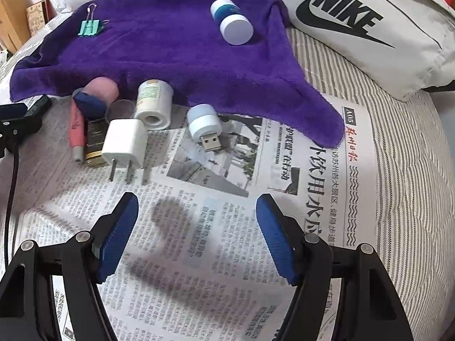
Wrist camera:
Operator: If the photo were rotated 180 degrees, which side would the white bottle located at [153, 104] end up on, left or right?
Robot: right
Operator: In the camera view, does sliding the USB light toward the pink-and-blue sponge mean moving it left or right?
Robot: left
Operator: If one person said the pink-and-blue sponge is left of the USB light and another said the USB light is left of the pink-and-blue sponge, which claim would be wrong, the first claim or the second claim?
Robot: the second claim
Operator: Which way should the white plug charger slide to get farther from the centre of the photo, right or left?
Robot: left
Operator: Which way should I push the white bottle located at [153, 104] to get it closer to the pink tube located at [76, 125]: right or left, from the camera's view?
Robot: left
